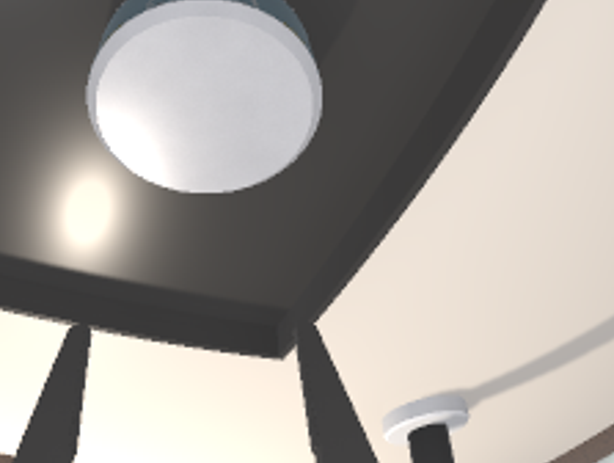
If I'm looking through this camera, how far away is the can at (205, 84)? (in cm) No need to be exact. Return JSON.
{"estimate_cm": 17}
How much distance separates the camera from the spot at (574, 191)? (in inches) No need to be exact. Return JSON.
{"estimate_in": 12}
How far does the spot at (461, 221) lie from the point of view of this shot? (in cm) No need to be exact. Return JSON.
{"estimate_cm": 30}
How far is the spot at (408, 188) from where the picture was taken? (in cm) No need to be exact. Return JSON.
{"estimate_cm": 24}
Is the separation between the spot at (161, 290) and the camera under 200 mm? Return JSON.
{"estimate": false}
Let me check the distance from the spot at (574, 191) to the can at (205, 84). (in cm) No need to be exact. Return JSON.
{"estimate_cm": 24}
